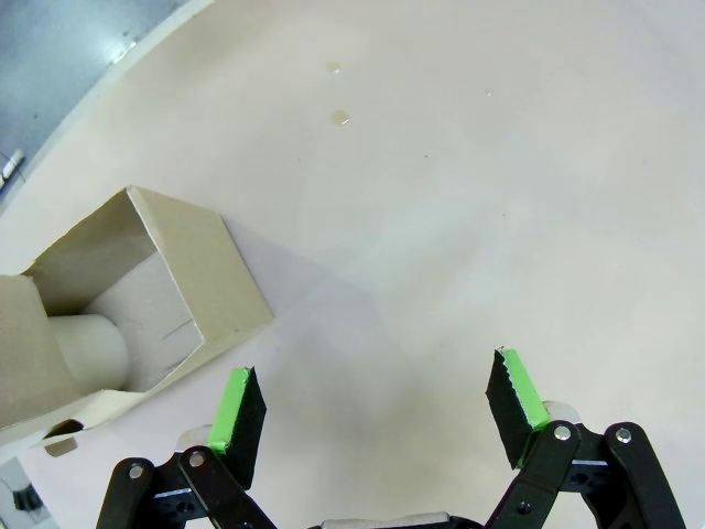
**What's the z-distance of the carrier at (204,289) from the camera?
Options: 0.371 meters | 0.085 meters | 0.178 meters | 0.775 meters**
0.178 meters

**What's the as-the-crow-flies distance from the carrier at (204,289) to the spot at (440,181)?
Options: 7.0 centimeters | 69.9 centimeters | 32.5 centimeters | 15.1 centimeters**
15.1 centimeters

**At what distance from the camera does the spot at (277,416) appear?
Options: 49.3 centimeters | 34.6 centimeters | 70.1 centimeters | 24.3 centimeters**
24.3 centimeters

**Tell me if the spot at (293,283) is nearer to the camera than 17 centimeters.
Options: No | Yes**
No

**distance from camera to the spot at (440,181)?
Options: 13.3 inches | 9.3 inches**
9.3 inches

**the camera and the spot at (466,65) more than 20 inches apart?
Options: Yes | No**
No

